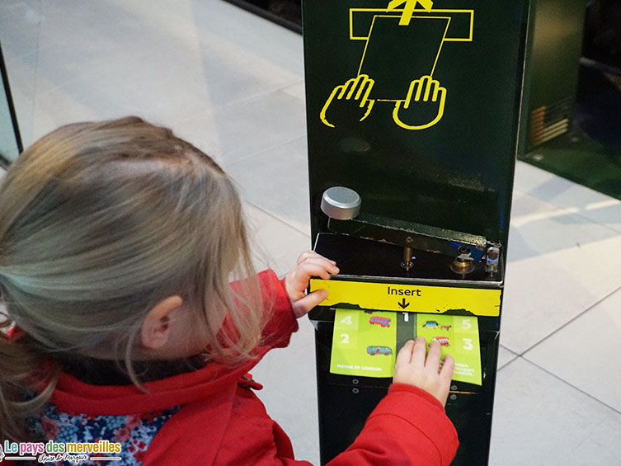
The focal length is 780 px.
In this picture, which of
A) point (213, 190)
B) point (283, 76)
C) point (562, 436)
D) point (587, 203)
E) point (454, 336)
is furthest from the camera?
point (283, 76)

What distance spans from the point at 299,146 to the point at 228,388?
227 centimetres

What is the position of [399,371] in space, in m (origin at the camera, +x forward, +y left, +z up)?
(1.05, -0.12, -0.18)

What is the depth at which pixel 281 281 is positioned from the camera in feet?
4.15

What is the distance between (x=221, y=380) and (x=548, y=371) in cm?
139

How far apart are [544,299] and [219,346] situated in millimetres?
1591

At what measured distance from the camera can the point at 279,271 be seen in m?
2.52

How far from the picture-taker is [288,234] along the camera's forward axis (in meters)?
2.69

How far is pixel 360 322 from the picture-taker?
45.2 inches

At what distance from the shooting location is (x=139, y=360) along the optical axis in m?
0.94

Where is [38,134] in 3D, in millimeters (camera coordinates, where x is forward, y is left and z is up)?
(3286, 1144, 413)

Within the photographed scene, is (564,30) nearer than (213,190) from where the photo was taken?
No

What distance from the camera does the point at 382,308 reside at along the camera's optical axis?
115cm

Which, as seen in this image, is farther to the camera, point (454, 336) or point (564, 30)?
point (564, 30)

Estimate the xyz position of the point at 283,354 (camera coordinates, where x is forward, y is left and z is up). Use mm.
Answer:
(2216, 77, -343)

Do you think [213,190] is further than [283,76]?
No

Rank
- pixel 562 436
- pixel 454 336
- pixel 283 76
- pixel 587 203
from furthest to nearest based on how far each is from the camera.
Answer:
pixel 283 76 → pixel 587 203 → pixel 562 436 → pixel 454 336

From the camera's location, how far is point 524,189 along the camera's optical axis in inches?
112

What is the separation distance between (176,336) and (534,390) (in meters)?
1.38

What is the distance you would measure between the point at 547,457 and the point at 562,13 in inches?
63.5

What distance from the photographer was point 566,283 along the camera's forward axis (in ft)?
7.89

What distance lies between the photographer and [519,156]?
301cm

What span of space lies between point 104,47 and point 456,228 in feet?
10.8
